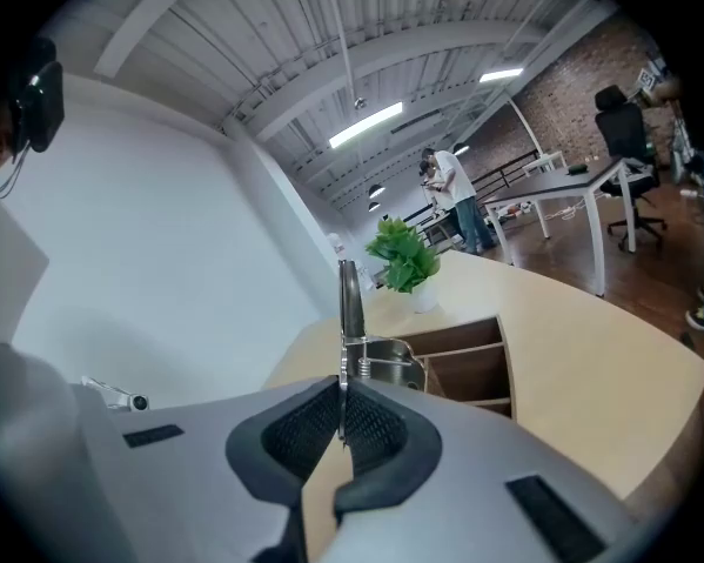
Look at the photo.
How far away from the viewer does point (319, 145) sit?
196.5 centimeters
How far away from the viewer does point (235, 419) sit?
5.9 centimeters
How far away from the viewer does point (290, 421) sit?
6.6 centimeters
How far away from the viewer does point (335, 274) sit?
137.4 centimeters
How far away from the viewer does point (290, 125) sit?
144.7 centimeters
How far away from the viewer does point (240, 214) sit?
101.8 centimeters
